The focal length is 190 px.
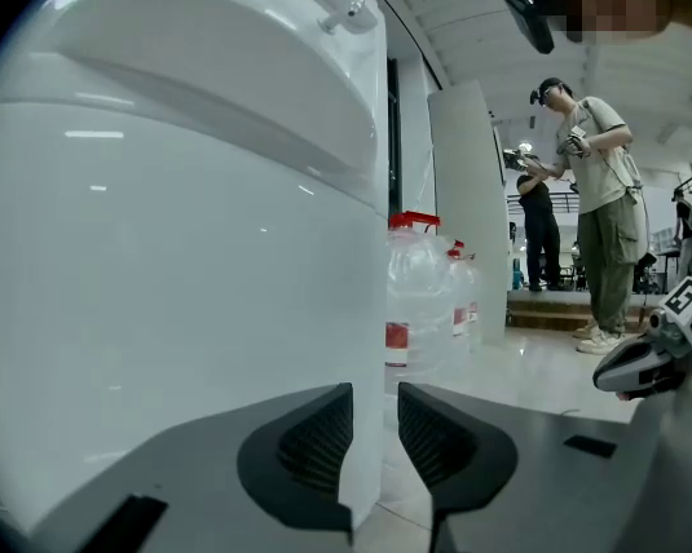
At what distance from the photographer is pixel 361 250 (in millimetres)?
153

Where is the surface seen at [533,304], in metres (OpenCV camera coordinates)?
(1.597, 0.229, 1.220)

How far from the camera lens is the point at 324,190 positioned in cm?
12.4

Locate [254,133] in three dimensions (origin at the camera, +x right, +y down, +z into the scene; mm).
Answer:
(-48, -72, 84)

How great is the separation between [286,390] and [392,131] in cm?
177.8

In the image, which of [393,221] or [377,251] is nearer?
[377,251]

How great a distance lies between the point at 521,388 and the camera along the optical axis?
42.4 centimetres

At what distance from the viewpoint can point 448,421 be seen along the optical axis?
5.6 centimetres

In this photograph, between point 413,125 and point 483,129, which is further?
point 413,125

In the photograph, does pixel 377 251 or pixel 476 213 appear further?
pixel 476 213

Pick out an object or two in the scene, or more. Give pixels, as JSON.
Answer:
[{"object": "door", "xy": [149, 302]}]

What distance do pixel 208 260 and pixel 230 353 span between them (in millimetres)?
43

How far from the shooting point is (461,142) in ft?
3.32

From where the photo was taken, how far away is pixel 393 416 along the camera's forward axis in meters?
0.36

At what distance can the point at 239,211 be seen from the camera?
8.6 cm

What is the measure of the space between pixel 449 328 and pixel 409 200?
1.08 meters

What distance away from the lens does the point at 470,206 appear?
0.99 m

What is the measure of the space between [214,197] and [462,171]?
4.509 ft
